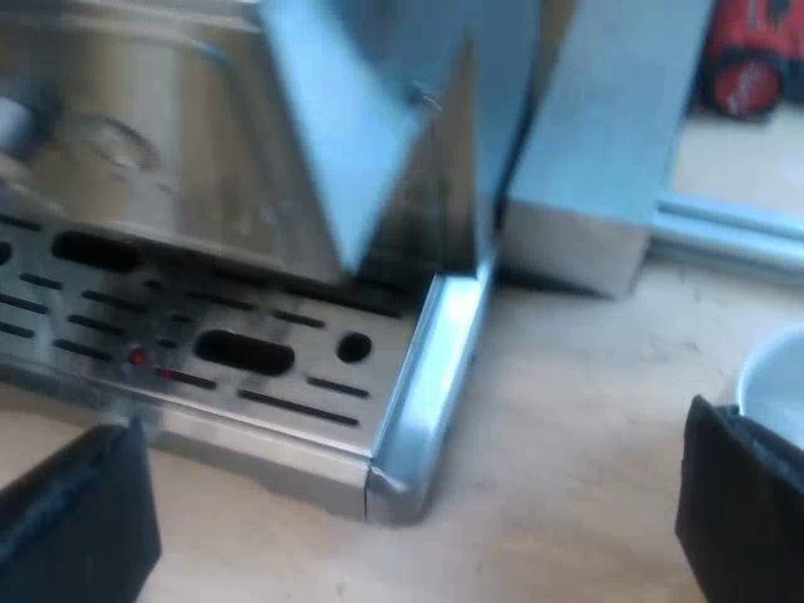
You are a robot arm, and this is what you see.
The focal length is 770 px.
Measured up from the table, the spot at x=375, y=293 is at 2.3 inches.
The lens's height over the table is 16.4 inches.
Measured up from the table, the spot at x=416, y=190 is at 4.6 inches.
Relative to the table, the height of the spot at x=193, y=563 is 0.0 inches.
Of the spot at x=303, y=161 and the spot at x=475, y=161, the spot at x=475, y=161 is lower.
